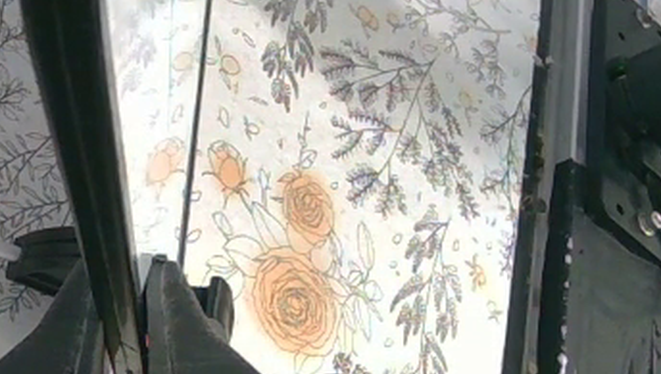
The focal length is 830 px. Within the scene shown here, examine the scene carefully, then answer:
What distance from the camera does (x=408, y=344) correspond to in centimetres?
34.2

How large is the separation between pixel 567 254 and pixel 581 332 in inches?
1.57

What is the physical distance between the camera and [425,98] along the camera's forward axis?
0.415 m

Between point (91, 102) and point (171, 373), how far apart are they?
0.032m

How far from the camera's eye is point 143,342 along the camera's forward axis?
0.114 metres

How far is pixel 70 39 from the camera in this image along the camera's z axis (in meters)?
0.073

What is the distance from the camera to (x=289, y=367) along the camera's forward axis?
295 millimetres

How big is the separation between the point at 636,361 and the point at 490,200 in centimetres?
10.8

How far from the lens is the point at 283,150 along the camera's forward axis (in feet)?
1.098

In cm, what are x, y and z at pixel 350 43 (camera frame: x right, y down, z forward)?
(0.7, -6.7, 39.2)

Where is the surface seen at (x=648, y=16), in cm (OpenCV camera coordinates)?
(20.3, -11.3, 60.1)

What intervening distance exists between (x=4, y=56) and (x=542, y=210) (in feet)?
0.935

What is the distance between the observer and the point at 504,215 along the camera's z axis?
42.1 centimetres

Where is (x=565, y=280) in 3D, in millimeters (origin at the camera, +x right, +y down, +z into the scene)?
(108, 45, 430)

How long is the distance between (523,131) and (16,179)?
0.956ft

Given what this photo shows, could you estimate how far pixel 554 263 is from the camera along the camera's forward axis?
43.2 cm

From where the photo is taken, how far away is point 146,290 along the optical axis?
0.394 feet

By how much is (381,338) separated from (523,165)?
0.508 ft
